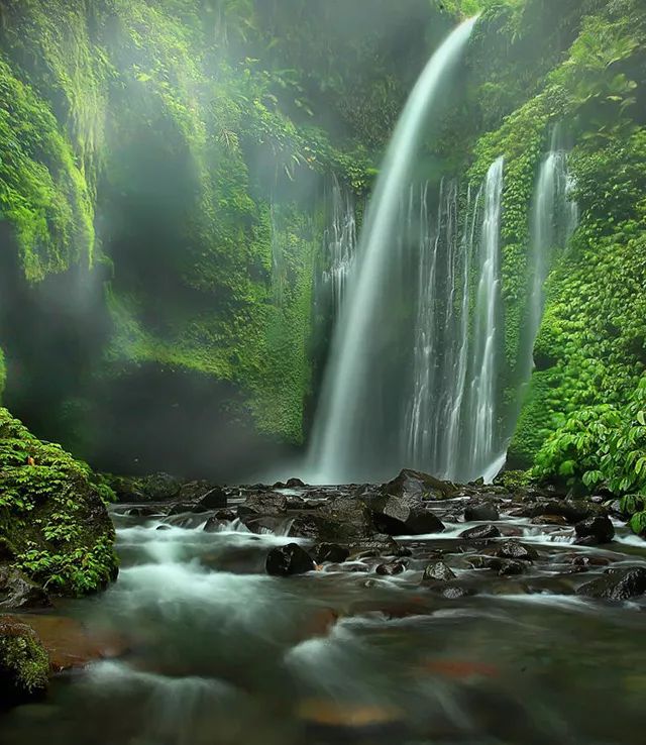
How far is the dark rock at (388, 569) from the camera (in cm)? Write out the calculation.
Edges: (375, 571), (405, 566)
True size ≈ 27.2 cm
Size in pixels = sqrt((405 - 375)^2 + (571 - 566)^2) = 30 px
Focal length ≈ 610 px
Depth = focal length * true size / size in pixels = 610 * 27.2 / 30 = 553.1 cm
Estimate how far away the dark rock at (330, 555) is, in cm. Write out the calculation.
Edges: (315, 554), (349, 552)
True size ≈ 32.6 cm
Size in pixels = sqrt((349 - 315)^2 + (554 - 552)^2) = 34 px
Depth = focal length * true size / size in pixels = 610 * 32.6 / 34 = 584.9 cm
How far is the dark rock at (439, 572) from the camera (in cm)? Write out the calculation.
Edges: (422, 575), (455, 575)
True size ≈ 27.1 cm
Size in pixels = 455 - 422 = 33 px
Depth = focal length * true size / size in pixels = 610 * 27.1 / 33 = 500.9 cm
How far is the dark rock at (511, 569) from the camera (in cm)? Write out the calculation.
Edges: (499, 568), (525, 568)
True size ≈ 22.6 cm
Size in pixels = 525 - 499 = 26 px
Depth = focal length * true size / size in pixels = 610 * 22.6 / 26 = 530.2 cm
